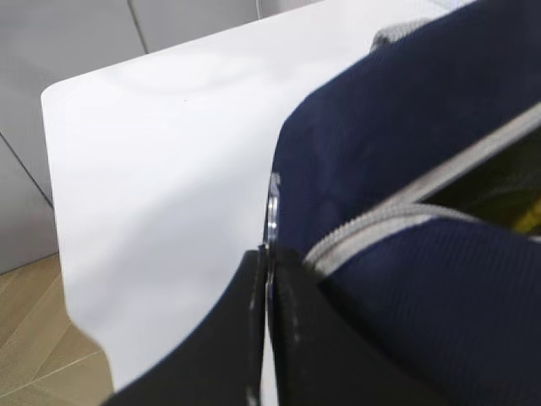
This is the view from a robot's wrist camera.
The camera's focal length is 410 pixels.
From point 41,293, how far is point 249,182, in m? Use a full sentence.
The 3D distance between point 41,293 and point 249,182 comes to 1.167 m.

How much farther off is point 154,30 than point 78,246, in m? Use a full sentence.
With point 78,246 set to zero depth, point 154,30 sits at 0.773 m.

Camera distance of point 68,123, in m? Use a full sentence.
The scene depth at point 68,123 is 0.537 m.

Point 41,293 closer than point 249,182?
No

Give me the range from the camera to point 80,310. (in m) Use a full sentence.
The distance from the camera to point 80,310 is 0.343 m.

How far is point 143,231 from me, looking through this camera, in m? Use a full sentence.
From the look of it, point 143,231 is 0.396 m from the camera.

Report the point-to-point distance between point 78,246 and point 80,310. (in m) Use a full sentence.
The distance separating point 78,246 and point 80,310 is roughly 0.071 m.

